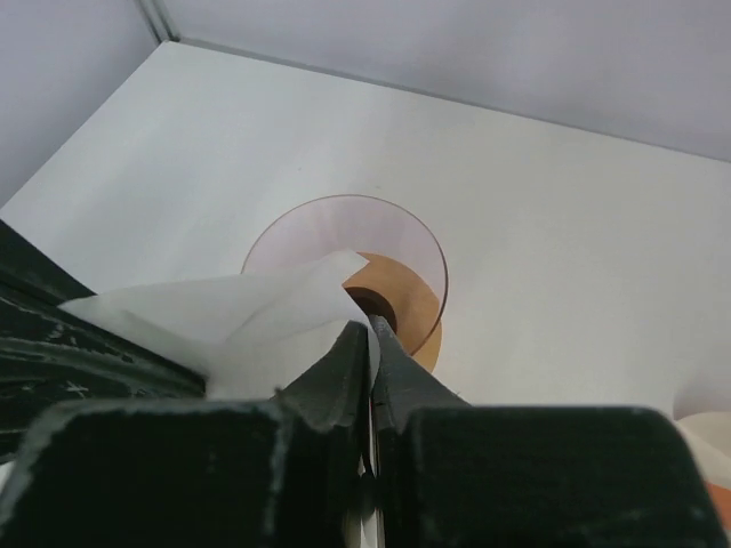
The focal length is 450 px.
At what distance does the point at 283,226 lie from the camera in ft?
0.899

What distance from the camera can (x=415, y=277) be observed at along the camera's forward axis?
0.318 metres

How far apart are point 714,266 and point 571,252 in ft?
0.478

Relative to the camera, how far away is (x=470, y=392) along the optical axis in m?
0.416

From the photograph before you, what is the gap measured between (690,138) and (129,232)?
685mm

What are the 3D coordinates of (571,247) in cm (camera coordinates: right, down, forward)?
(22.0, -3.3, 48.6)

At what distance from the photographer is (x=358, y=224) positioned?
0.297 m

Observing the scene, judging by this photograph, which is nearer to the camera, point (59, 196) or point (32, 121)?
point (59, 196)

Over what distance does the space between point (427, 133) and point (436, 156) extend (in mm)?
43

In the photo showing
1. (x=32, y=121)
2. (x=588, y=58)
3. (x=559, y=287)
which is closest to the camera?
(x=559, y=287)

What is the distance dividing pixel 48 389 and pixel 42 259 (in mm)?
27

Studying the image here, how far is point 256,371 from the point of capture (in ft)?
0.441

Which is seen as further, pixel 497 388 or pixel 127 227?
pixel 127 227

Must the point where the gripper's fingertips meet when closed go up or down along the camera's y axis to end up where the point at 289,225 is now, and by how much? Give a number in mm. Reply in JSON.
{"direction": "up", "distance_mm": 49}

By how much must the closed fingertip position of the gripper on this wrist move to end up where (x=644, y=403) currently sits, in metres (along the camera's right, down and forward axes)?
(0.250, 0.098, 0.252)

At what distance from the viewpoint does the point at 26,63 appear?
582 millimetres

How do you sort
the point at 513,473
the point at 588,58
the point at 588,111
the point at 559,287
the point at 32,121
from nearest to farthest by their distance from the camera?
the point at 513,473 → the point at 559,287 → the point at 588,58 → the point at 588,111 → the point at 32,121

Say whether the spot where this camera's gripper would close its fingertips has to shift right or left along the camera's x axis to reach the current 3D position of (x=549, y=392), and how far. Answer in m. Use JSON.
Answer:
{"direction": "right", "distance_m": 0.167}

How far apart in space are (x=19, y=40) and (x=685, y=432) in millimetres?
866

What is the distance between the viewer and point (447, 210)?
0.519 meters

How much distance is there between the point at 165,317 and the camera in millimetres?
109

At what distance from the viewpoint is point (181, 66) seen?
68.4 cm

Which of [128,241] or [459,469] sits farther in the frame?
[128,241]

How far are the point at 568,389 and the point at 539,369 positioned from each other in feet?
0.100

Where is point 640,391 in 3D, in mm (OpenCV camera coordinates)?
(248, 105, 408)

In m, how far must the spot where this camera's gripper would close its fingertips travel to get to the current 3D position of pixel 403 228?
0.140

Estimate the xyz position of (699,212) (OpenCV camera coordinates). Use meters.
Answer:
(0.370, -0.073, 0.497)
